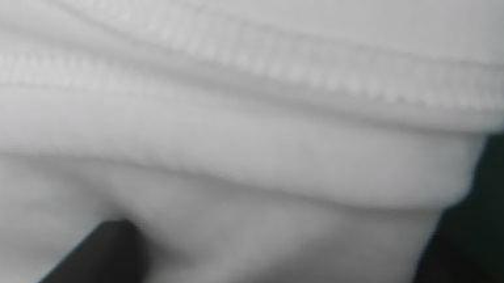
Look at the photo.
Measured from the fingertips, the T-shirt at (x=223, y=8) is 2 in away.
